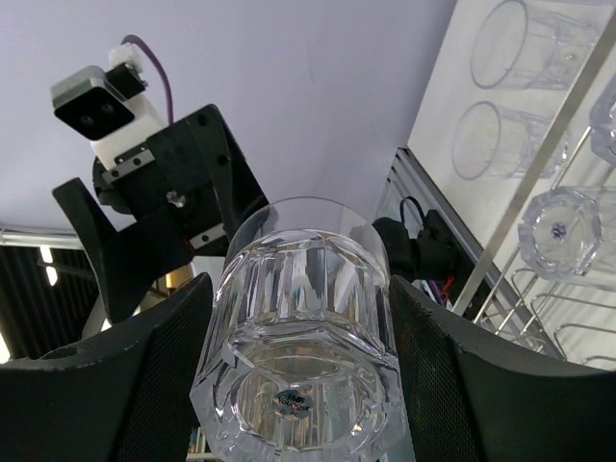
Prompt: Check whether the distance from the camera to the cup at [302, 336] exceeds 20cm.
A) Yes
B) No
Response: B

Prompt: What's the distance to pixel [392, 324] from the camera position?
A) 12.8cm
B) 6.8cm
Response: A

Prompt: What distance is pixel [402, 181] from the camera at?
A) 113.6cm
B) 75.6cm
Response: B

Prompt: Based on this photo, what's the distance between the cup at [302, 336] and pixel [392, 324]?
A) 3.8cm
B) 7.7cm
Response: A

